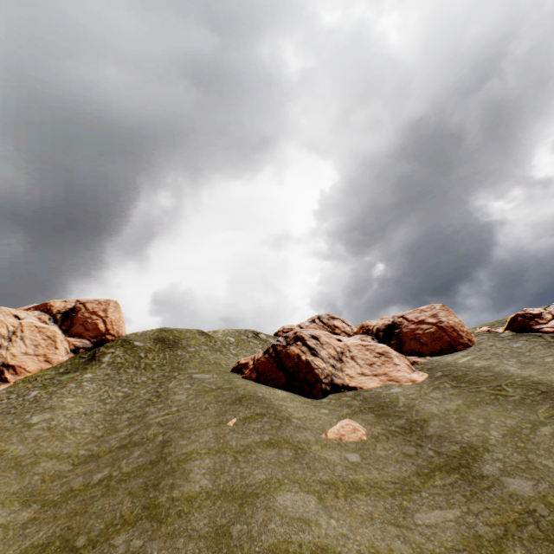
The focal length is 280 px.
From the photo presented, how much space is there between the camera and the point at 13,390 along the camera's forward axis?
1134 inches

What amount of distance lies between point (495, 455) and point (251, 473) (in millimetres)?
10885

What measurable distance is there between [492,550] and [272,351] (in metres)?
21.4

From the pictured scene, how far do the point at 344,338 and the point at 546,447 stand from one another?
67.6 ft

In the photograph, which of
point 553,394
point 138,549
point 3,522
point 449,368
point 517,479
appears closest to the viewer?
point 138,549

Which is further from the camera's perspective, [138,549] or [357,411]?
[357,411]

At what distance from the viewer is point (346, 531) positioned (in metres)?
9.58

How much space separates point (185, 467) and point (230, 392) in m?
9.58

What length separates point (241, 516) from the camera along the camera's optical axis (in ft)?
33.6

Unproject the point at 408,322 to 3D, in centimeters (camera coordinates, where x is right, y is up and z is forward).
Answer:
(1479, -513, 3125)

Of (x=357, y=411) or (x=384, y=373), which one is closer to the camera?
(x=357, y=411)

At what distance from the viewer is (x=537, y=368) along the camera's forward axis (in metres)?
18.8

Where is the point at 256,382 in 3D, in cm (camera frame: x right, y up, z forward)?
(-196, -1011, 2662)

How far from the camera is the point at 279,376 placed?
26094 millimetres

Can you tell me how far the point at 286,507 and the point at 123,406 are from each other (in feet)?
65.4

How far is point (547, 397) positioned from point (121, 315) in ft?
171

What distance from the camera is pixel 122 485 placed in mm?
13203

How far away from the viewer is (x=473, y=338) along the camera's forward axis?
2700 cm

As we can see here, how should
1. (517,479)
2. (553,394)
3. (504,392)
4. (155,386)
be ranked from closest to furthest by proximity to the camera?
1. (517,479)
2. (553,394)
3. (504,392)
4. (155,386)

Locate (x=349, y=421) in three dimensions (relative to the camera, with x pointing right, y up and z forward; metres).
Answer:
(4.57, -9.16, 17.50)

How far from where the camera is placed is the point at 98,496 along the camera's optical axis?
504 inches

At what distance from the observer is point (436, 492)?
1132 centimetres
